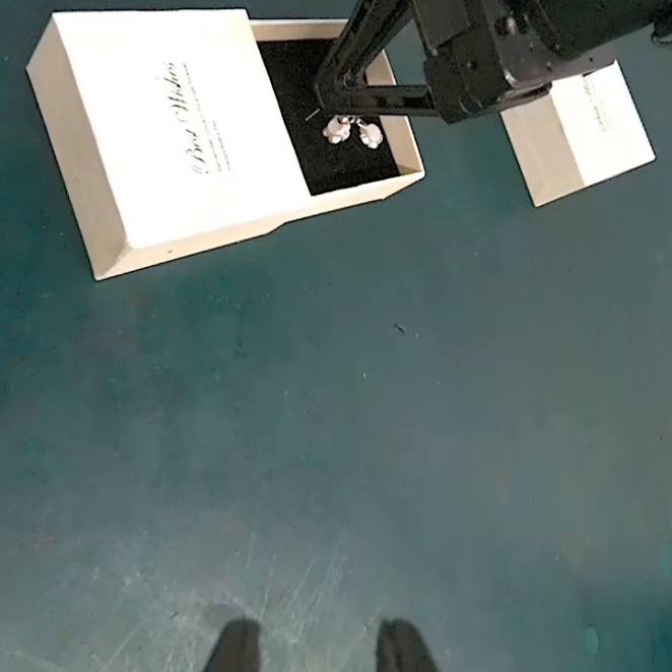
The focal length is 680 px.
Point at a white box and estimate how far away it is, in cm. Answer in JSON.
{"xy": [153, 83], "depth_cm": 23.4}
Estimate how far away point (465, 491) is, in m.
0.32
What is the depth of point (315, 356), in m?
0.29
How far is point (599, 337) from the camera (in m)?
0.41
